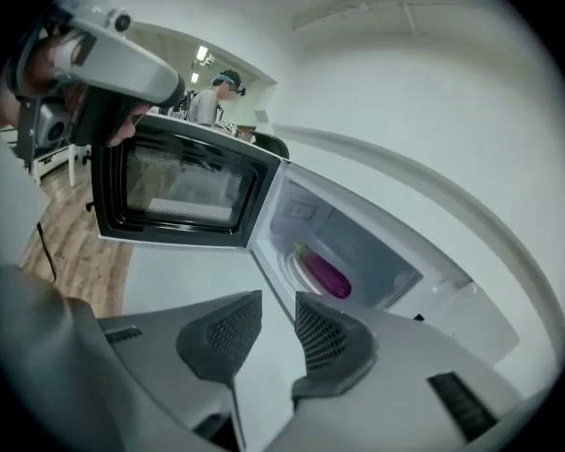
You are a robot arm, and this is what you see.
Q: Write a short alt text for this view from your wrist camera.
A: A robot gripper faces an open white microwave with a purple eggplant inside, while a person in a cap stands in the background.
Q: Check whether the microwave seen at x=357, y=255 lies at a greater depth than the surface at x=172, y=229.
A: Yep.
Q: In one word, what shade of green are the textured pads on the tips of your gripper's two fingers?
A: Black
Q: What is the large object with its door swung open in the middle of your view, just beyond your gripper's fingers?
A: A microwave
